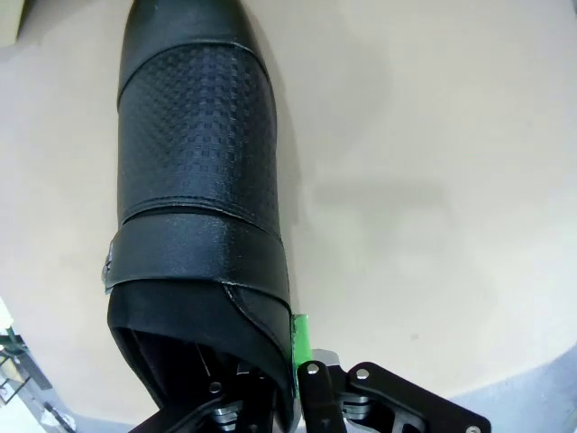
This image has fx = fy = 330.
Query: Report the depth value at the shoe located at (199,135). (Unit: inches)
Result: About 4.1 inches.
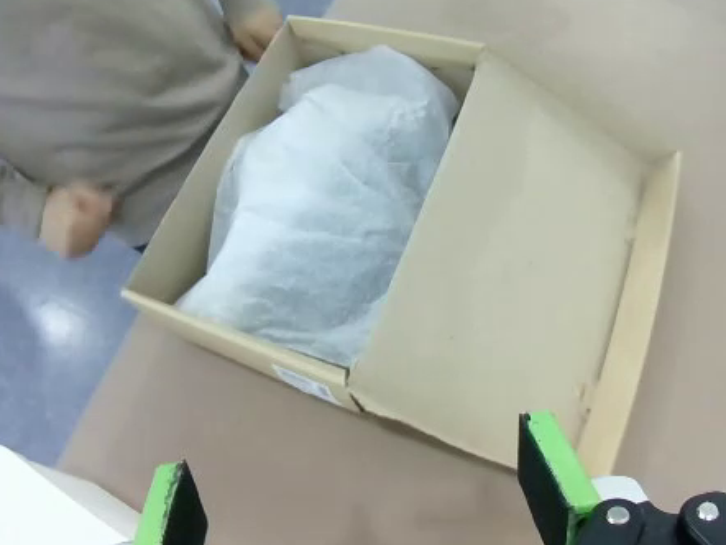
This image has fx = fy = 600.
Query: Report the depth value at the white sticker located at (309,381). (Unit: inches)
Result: About 17.4 inches.
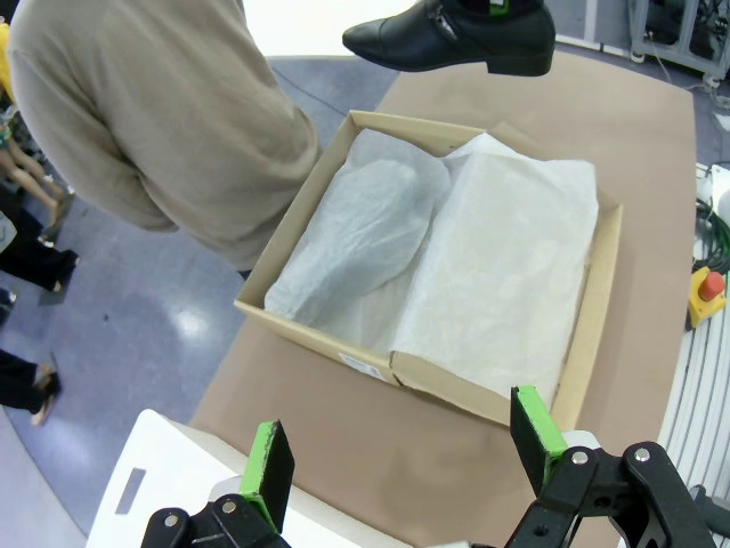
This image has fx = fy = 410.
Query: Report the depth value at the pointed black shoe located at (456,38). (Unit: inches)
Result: About 15.0 inches.
